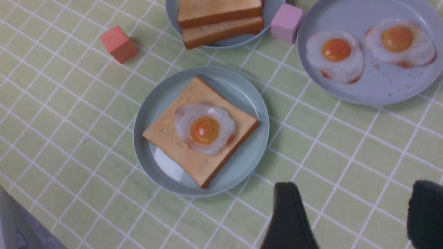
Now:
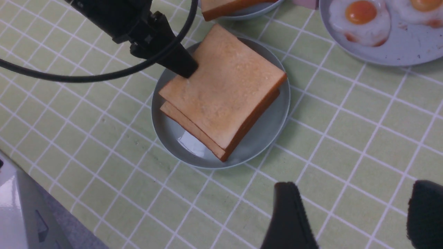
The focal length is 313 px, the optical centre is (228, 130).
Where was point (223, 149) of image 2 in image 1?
[204, 177]
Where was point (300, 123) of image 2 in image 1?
[279, 154]
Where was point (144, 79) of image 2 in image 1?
[127, 102]
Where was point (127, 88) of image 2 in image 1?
[110, 110]
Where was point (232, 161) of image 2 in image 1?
[212, 188]
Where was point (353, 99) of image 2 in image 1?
[328, 133]
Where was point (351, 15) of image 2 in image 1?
[327, 52]
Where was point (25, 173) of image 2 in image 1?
[5, 191]
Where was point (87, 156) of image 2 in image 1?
[68, 178]
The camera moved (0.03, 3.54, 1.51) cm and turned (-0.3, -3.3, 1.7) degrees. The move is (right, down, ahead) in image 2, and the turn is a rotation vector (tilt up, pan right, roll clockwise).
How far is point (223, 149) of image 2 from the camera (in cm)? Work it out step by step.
Same point in image 1: (204, 177)
Lens distortion: small
With the camera's turn undone = (204, 177) rotated by (0.3, 3.3, -1.7) degrees = (223, 176)
Shift in y = 176 - 149 = 27 px
Pixels from centre = 176 - 130 = 46 px
Depth = (focal length * move down - pixels from centre * move ahead) / shift = (313 * 3.54 - 46 * 1.51) / 27 = (1108.02 - 69.46) / 27 = 1038.56 / 27 = 38.5 cm
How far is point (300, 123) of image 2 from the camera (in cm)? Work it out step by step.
Same point in image 1: (279, 154)
Lens distortion: small
With the camera's turn undone = (279, 154) rotated by (0.3, 3.3, -1.7) degrees = (298, 151)
Shift in y = 151 - 123 = 28 px
Pixels from centre = 151 - 130 = 21 px
Depth = (focal length * move down - pixels from centre * move ahead) / shift = (313 * 3.54 - 21 * 1.51) / 28 = (1108.02 - 31.71) / 28 = 1076.31 / 28 = 38.4 cm
